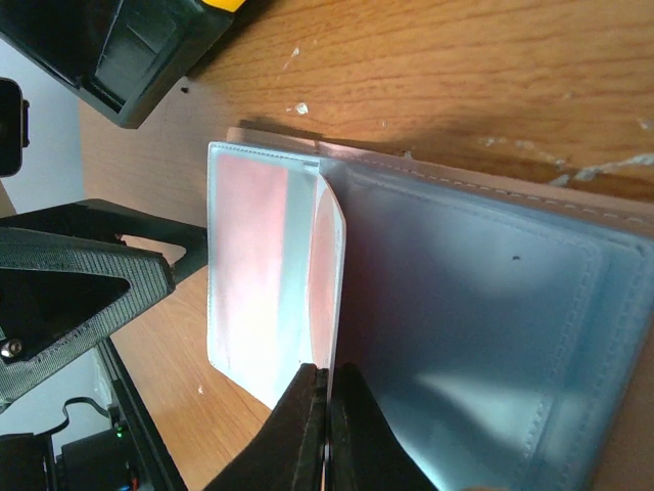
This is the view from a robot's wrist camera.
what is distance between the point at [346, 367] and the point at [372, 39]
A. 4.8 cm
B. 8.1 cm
B
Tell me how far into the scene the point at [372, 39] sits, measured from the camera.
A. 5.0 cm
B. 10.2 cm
B
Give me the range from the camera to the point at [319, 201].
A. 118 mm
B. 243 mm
A
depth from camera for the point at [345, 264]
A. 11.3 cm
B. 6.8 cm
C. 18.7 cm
A
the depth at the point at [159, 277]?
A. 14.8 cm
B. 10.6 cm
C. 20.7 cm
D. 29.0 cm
A
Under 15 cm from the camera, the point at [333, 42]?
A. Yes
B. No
A
